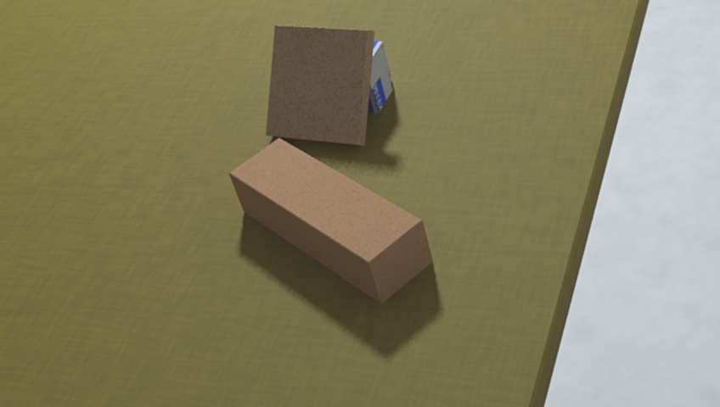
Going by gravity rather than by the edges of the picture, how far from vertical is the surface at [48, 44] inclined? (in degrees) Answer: 90
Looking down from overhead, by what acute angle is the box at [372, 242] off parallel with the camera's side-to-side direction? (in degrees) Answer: 49
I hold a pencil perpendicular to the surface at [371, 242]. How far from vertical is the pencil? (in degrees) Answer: 0
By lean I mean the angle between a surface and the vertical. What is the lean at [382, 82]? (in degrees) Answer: 0
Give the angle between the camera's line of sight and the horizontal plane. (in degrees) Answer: 40
